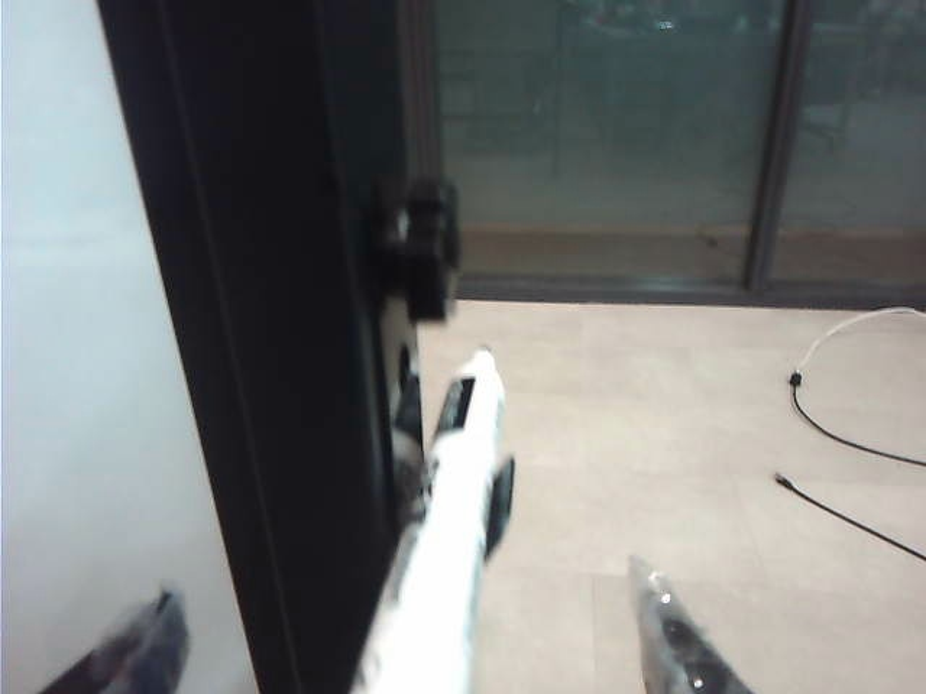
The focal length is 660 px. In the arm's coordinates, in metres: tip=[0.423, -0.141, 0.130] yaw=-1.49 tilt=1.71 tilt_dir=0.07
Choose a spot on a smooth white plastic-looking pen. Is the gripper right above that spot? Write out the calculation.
Smooth white plastic-looking pen: pixel (442, 566)
Spot straight below the gripper: (410, 614)
Gap right in the picture: about 0.005 m
Gap up in the picture: about 0.010 m
Picture right, in the arm's axes = (cos(yaw), sin(yaw)) = (cos(-1.49), sin(-1.49)) = (0.081, -0.997)
Picture up, in the arm's axes = (-sin(yaw), cos(yaw)) = (0.997, 0.081)
Move = gap right * picture right + gap up * picture up = 0.005 * (0.081, -0.997) + 0.010 * (0.997, 0.081) = (0.010, -0.004) m
Goal = tip + move = (0.423, -0.141) + (0.010, -0.004) = (0.433, -0.145) m
Length of the move = sqrt(0.010^2 + (-0.004)^2) = 0.011 m
Lined up (within 0.02 m)? 0.011 < 0.02, so yes
